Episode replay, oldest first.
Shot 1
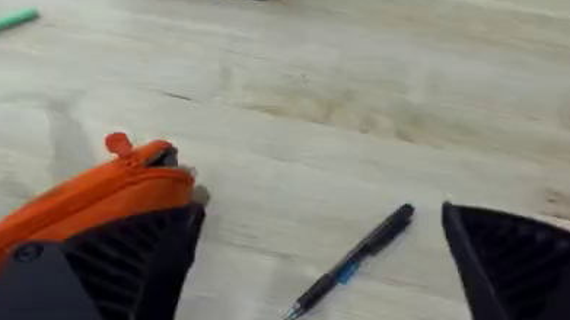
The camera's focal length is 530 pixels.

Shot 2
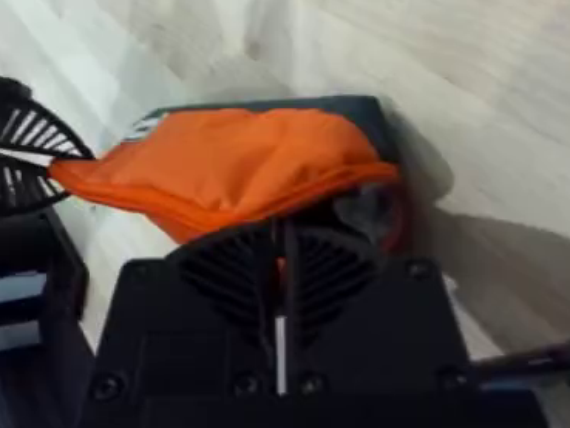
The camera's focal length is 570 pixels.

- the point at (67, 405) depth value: 1887 millimetres.
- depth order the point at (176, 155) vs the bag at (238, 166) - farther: The point at (176, 155).
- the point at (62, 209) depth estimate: 605 millimetres.
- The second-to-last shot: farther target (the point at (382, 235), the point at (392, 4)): The point at (392, 4).
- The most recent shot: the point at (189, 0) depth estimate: 375 millimetres.
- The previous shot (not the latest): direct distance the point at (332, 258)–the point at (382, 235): 46 millimetres.
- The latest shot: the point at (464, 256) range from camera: 237 millimetres.
